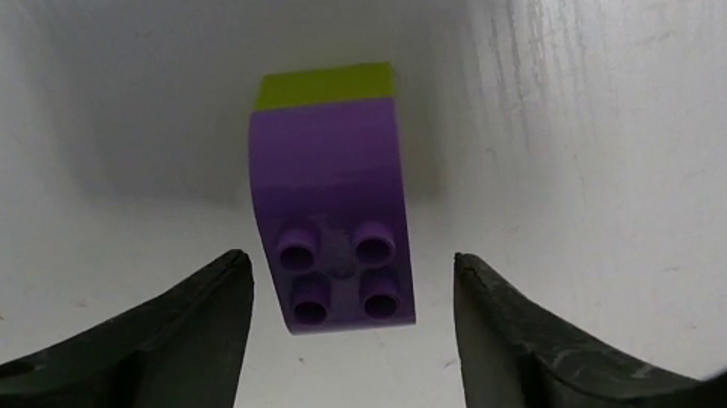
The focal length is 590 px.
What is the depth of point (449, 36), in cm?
14.2
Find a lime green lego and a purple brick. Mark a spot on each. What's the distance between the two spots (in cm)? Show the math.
Lime green lego: at (368, 80), depth ≈ 13.8 cm
Purple brick: at (325, 162), depth ≈ 12.3 cm
Gap across the image ≈ 2.2 cm
Depth gap = 13.8 - 12.3 = 1.5 cm
Distance = √(gap across the image² + depth gap²) = √(2.2² + 1.5²) = 2.7 cm
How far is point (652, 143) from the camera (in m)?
0.161
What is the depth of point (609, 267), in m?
0.187
